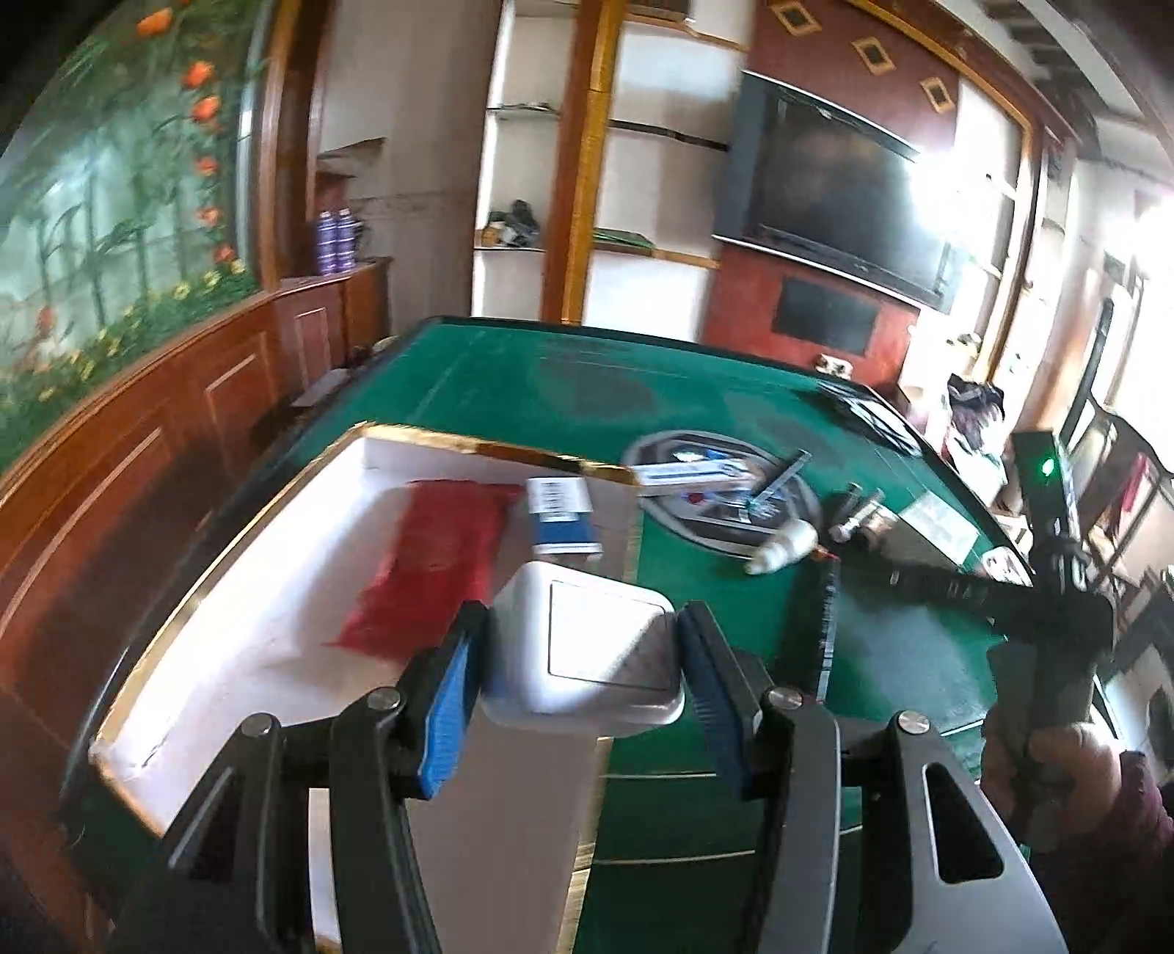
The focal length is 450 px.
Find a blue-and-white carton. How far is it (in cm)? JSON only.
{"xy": [562, 514], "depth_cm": 27.9}
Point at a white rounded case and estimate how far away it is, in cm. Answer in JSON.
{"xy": [588, 646], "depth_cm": 9.2}
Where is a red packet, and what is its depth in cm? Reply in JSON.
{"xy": [434, 566], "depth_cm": 24.7}
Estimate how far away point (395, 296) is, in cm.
159.7
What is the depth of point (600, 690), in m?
0.09
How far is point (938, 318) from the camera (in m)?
1.56
